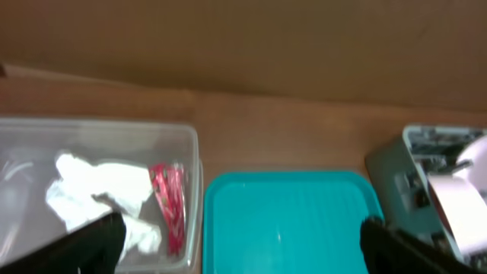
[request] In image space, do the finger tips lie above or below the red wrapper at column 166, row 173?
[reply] below
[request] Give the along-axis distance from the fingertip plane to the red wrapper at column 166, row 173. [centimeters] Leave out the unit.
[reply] 25
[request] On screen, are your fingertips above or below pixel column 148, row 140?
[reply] below
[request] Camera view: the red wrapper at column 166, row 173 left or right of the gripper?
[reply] left
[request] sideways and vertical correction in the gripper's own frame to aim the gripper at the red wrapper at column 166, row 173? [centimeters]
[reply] left by 12, then down by 15
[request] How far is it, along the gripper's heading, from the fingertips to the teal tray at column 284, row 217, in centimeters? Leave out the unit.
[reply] 24
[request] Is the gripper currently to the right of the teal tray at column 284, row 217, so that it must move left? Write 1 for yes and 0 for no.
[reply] 0
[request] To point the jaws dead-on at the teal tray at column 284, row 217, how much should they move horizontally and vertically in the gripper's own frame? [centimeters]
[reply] right by 7, then down by 22
